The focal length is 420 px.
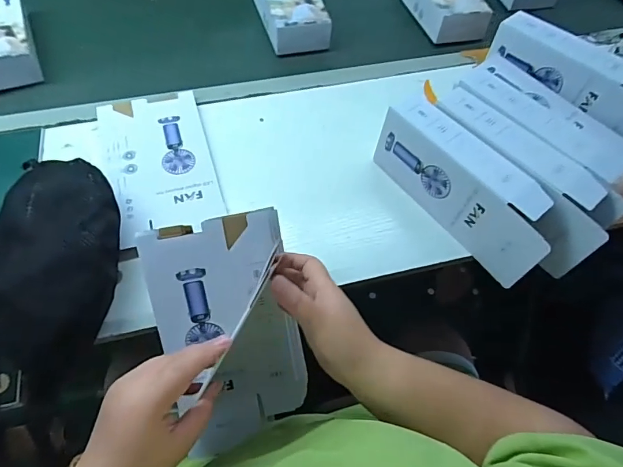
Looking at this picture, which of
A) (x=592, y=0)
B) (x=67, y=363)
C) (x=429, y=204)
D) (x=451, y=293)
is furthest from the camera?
(x=451, y=293)

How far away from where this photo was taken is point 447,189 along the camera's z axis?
0.52m

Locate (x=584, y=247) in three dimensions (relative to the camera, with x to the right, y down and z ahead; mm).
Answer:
(303, 15, 469)

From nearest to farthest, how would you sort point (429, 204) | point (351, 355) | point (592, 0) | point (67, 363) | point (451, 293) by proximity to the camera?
1. point (351, 355)
2. point (67, 363)
3. point (429, 204)
4. point (592, 0)
5. point (451, 293)

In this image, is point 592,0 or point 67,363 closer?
point 67,363

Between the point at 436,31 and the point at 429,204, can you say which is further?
the point at 436,31

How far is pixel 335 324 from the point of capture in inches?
14.78

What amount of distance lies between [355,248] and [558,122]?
300 millimetres

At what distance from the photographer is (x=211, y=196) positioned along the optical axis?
571 millimetres

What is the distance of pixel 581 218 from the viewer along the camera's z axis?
0.46 metres

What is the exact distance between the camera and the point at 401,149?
1.817 ft

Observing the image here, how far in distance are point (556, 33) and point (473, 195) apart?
294 mm

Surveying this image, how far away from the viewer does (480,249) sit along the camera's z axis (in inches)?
20.53

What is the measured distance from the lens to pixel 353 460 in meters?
0.32

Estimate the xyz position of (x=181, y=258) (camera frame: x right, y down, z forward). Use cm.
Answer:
(-14.3, 2.8, 46.4)

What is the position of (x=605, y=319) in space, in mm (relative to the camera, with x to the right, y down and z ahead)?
(484, 142, 695)

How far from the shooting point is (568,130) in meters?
0.53

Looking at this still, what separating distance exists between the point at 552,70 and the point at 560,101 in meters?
0.05

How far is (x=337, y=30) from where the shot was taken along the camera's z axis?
100.1cm

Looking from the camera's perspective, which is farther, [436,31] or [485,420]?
[436,31]

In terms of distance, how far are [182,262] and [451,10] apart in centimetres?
60.7

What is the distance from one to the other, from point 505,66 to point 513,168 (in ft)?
0.77

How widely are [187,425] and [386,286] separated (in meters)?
0.94
